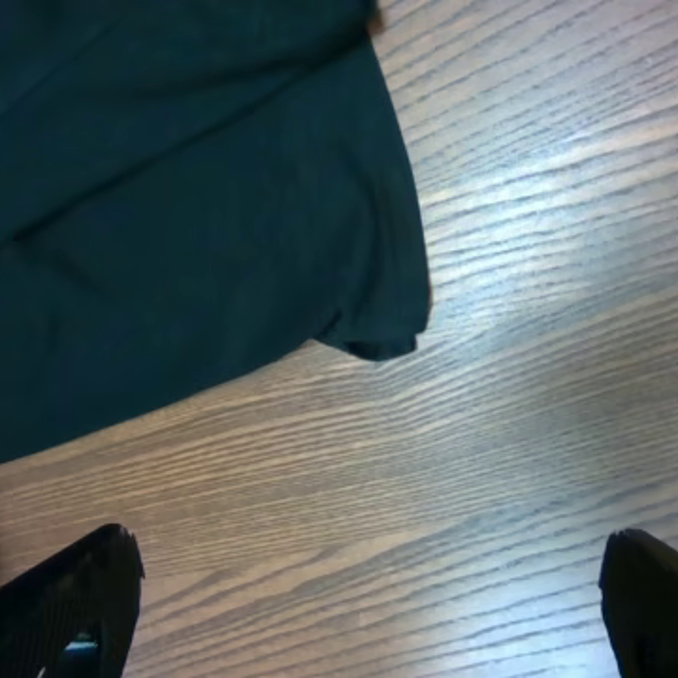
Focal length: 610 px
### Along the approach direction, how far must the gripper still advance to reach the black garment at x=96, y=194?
284 millimeters

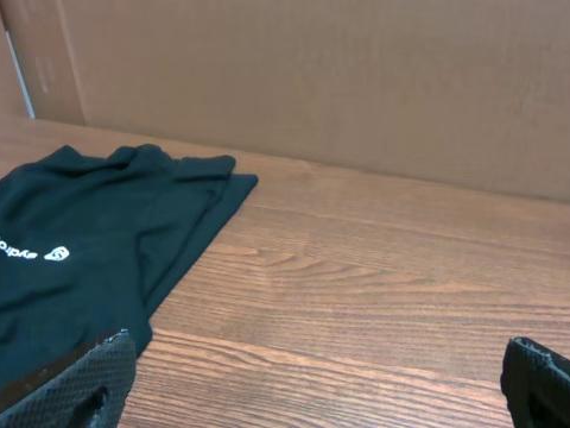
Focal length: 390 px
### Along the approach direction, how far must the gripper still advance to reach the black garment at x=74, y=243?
239 millimeters

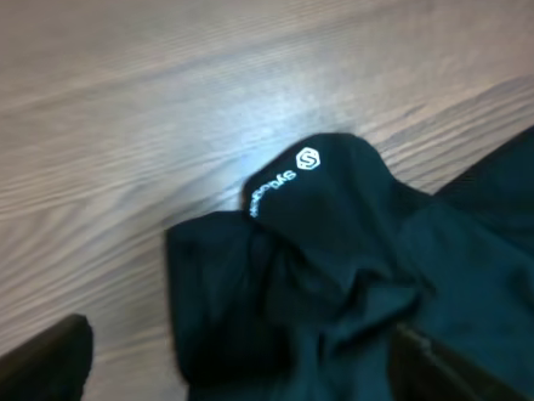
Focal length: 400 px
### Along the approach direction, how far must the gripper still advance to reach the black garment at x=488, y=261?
195 millimeters

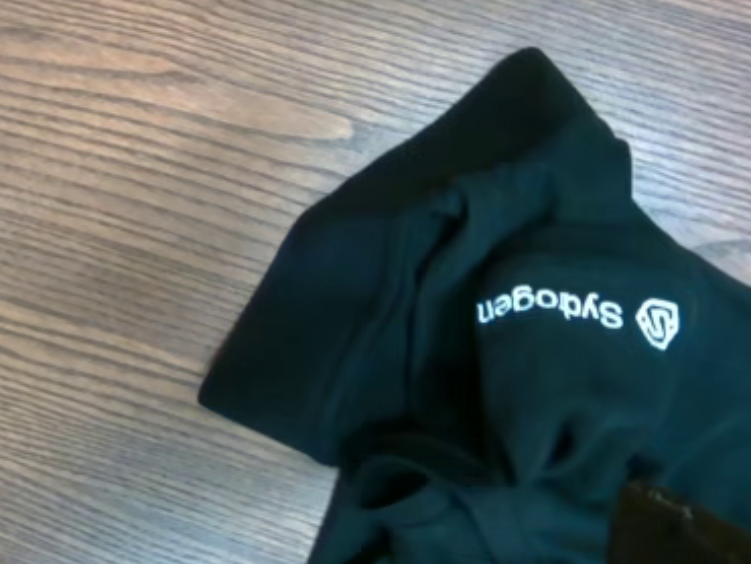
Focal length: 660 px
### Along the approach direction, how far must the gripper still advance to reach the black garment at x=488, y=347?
135 millimeters

